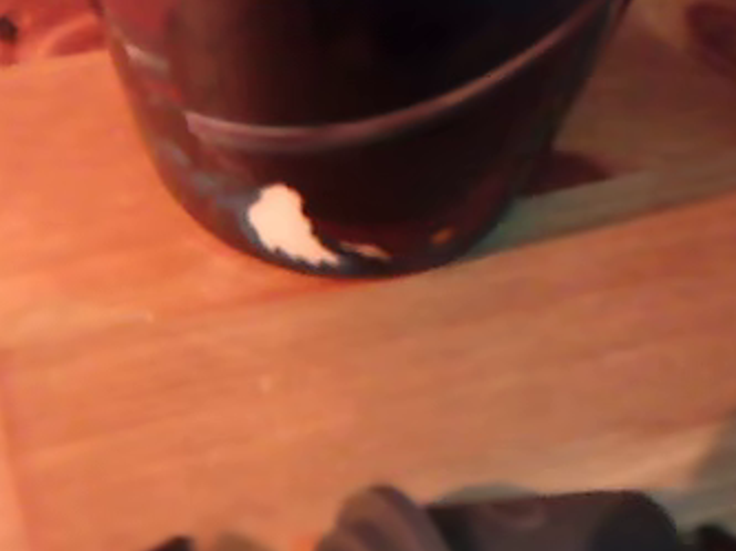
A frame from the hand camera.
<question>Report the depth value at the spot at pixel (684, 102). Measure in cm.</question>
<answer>18.4 centimeters</answer>
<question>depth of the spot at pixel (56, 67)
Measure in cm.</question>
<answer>17.4 centimeters</answer>
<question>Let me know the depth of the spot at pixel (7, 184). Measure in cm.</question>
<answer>16.3 centimeters</answer>
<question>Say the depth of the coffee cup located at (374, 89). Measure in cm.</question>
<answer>11.3 centimeters</answer>
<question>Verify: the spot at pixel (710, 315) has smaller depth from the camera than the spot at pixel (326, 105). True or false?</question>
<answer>false</answer>
